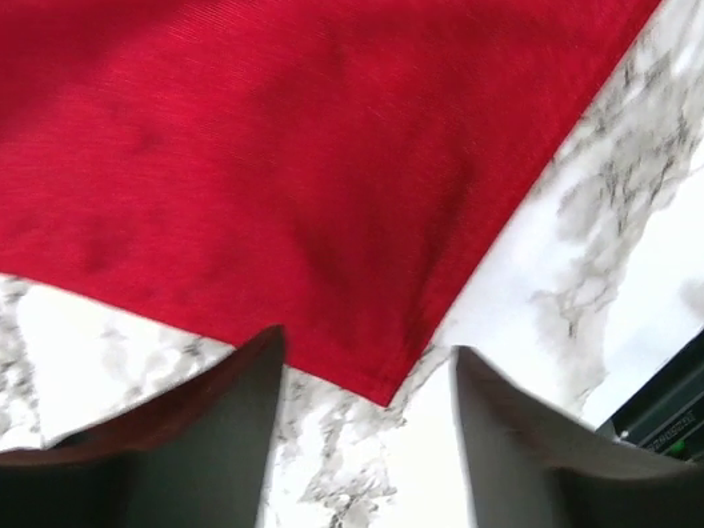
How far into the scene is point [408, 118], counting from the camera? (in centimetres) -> 14.5 cm
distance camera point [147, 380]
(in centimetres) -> 21.1 cm
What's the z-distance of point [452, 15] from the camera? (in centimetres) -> 13.1 cm
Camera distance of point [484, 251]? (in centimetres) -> 16.4 cm
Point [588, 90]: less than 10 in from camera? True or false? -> true
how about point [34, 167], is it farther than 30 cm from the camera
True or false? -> false
